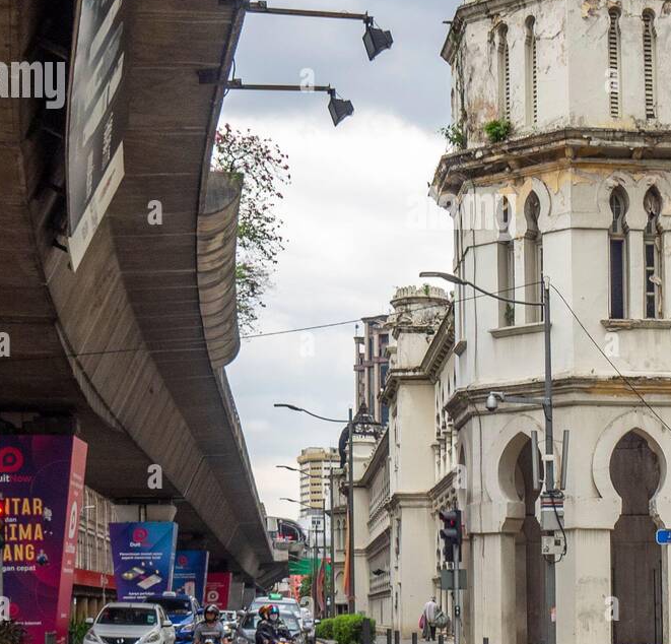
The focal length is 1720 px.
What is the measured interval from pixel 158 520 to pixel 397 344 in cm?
1280

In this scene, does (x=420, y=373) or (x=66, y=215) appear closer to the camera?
(x=66, y=215)

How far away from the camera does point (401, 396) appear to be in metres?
70.9

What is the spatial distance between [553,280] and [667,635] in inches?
297

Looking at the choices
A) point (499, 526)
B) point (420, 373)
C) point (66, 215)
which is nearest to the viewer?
point (66, 215)

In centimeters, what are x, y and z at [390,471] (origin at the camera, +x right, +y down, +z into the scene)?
(244, 663, 7675)

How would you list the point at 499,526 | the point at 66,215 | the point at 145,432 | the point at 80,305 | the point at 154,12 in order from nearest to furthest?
the point at 154,12 < the point at 66,215 < the point at 80,305 < the point at 499,526 < the point at 145,432

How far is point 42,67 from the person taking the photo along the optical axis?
1718cm

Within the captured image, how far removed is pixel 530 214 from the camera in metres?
36.4

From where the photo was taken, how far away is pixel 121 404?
40.9 meters

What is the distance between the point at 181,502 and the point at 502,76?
1468 inches

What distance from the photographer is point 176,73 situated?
20.8 meters

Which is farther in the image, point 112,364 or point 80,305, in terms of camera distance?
point 112,364

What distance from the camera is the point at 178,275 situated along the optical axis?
108ft

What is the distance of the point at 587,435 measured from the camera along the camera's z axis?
35.0m

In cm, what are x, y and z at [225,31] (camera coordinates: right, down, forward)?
(-121, -320, 1907)

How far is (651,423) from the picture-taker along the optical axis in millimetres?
35094

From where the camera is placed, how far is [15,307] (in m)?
28.3

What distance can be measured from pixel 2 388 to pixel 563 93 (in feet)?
43.2

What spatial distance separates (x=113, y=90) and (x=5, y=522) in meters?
19.6

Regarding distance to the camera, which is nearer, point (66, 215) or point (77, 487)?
point (66, 215)

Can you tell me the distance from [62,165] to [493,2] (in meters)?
17.4

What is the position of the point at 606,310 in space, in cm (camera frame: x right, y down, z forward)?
(559, -24, 3536)
